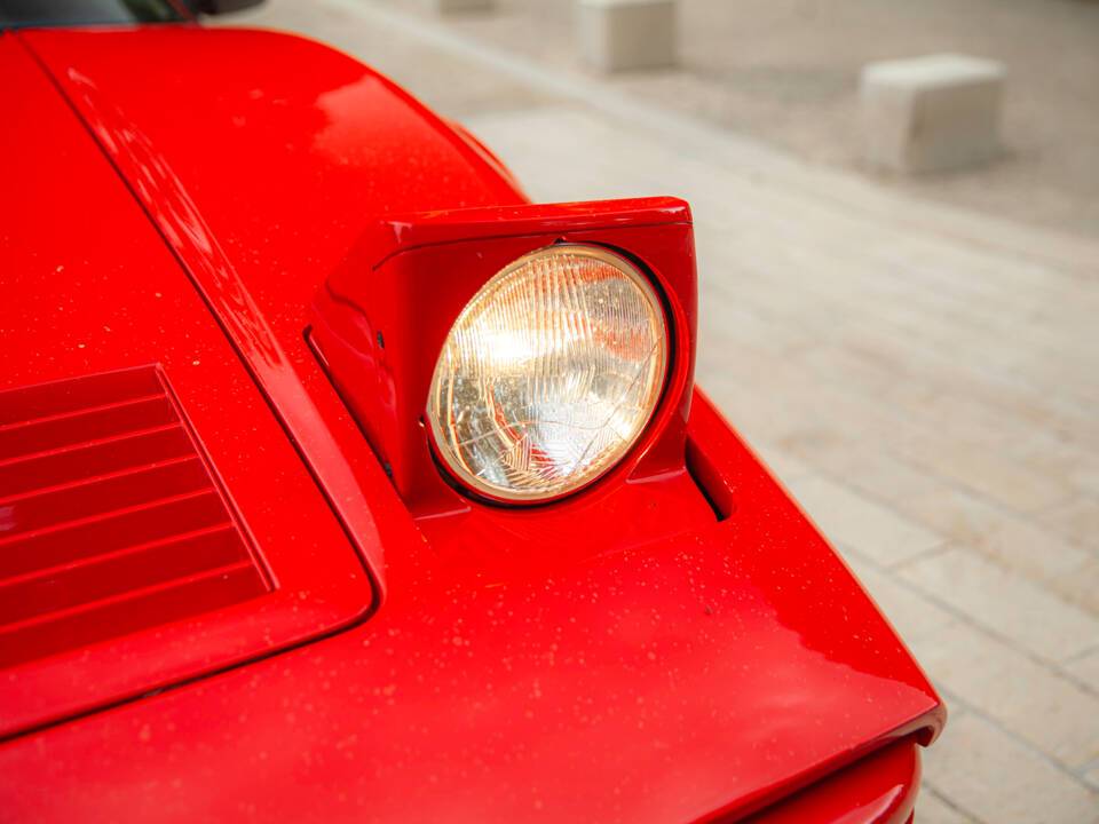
The headlight lens sits 1070 mm from the camera.
The red headlight housing is at a depth of 999 mm.
The depth at the spot at pixel (344, 411) is 1097 mm.
Measured point to point, the headlight lens at (550, 373) and the red headlight housing at (420, 318) are 112 mm apart.
The spot at pixel (459, 694) is at a depth of 979 mm.
The depth of the spot at pixel (646, 390) is 1116 mm.
The camera is separated from the spot at pixel (722, 642) by 1050 mm.
